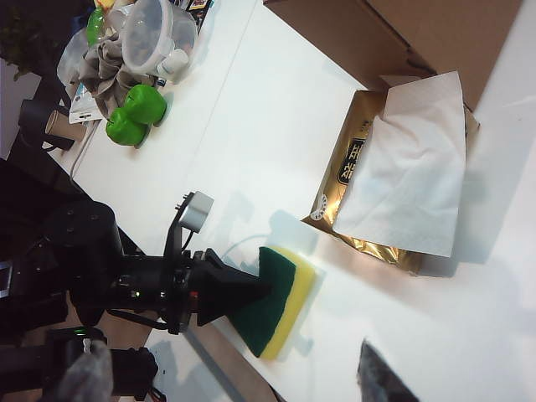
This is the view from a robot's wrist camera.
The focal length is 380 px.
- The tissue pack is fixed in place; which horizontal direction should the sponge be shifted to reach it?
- Right
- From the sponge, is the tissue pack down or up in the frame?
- Up
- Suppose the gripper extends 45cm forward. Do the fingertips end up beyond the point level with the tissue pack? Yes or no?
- Yes
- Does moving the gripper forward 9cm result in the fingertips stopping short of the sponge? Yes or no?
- Yes
